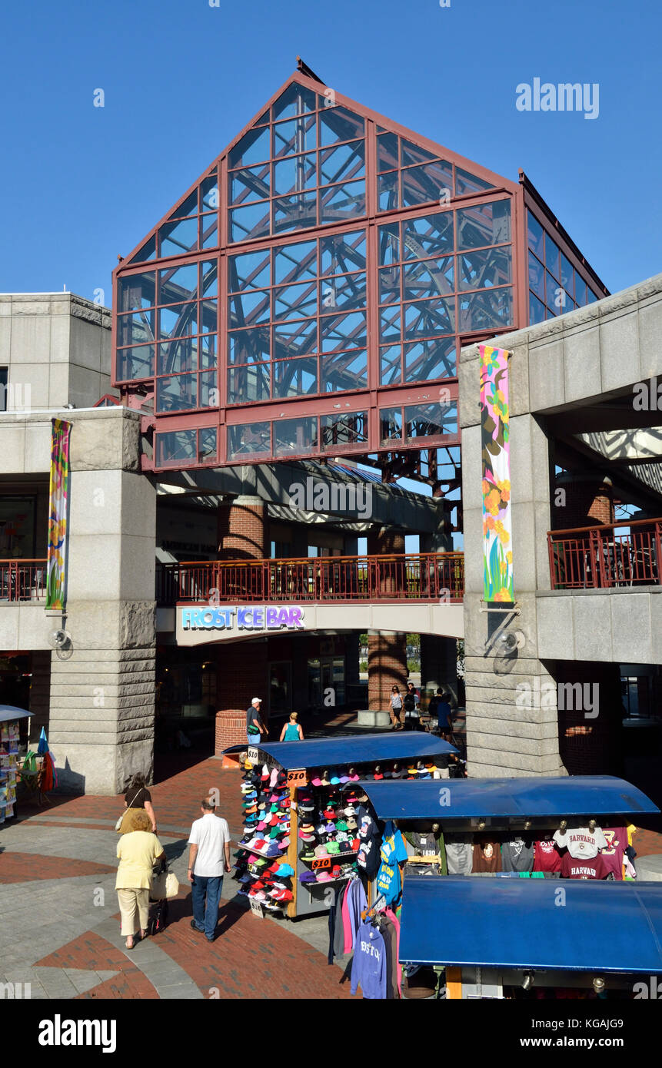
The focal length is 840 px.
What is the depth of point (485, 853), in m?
8.352
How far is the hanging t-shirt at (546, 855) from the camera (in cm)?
846.9
